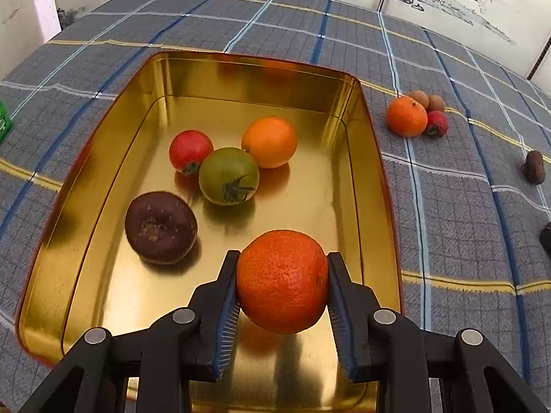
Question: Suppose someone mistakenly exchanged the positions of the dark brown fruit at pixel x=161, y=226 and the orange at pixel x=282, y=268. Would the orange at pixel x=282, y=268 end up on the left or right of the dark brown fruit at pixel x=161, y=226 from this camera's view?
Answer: Left.

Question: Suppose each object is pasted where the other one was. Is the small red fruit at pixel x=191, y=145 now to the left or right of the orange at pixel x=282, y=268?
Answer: Right.

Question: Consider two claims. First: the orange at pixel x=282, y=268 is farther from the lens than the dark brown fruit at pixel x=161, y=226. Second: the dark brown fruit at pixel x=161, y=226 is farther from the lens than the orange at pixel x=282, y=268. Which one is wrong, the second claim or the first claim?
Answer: The first claim.

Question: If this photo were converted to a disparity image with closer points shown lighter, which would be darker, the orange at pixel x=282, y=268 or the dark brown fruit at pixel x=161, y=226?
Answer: The dark brown fruit.

